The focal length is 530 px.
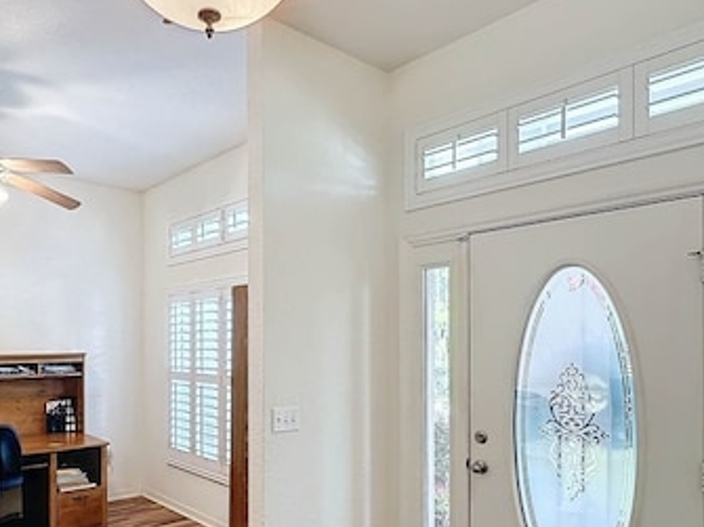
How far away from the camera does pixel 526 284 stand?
2.68 metres

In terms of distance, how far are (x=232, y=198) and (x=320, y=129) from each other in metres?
1.82

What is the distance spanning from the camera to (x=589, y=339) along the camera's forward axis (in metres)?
2.49

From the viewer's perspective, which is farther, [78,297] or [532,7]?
[78,297]

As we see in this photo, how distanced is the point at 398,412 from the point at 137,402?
131 inches

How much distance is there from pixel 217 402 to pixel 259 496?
2.07 meters

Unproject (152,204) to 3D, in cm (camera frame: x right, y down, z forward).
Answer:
(-213, -60, 544)

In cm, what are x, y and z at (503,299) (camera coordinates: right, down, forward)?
(71, 20, 275)

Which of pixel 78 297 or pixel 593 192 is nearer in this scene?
pixel 593 192

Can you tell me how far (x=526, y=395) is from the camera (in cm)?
263

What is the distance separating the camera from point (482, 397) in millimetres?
2750

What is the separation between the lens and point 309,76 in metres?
2.96

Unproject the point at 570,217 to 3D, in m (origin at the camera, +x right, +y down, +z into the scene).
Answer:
(0.93, -0.17, 2.60)

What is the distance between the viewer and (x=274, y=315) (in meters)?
2.60

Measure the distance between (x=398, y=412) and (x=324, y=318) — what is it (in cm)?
77

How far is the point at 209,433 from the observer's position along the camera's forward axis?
4380 millimetres

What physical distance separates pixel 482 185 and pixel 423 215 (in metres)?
0.37

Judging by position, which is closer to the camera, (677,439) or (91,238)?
(677,439)

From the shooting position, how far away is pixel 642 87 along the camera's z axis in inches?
98.2

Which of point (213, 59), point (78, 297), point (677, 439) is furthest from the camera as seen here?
point (78, 297)

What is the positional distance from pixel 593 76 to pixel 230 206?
2.85 meters

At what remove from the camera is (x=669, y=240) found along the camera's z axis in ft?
7.68

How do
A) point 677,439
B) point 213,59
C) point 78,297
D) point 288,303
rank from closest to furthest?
point 677,439 < point 288,303 < point 213,59 < point 78,297
